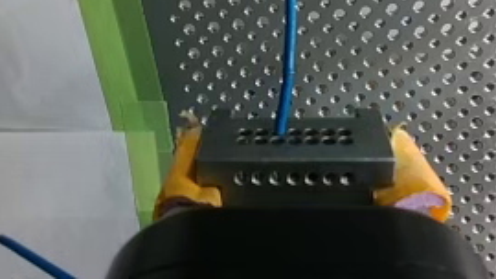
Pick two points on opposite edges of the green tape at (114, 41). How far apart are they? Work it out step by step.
Real size ≈ 5.0 cm
Edge pixels: (90, 47), (147, 33)
Size in pixels = sqrt((147 - 90)^2 + (47 - 33)^2) = 59 px
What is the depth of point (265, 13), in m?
0.43
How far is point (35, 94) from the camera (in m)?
0.48
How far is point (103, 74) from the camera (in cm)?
46.2
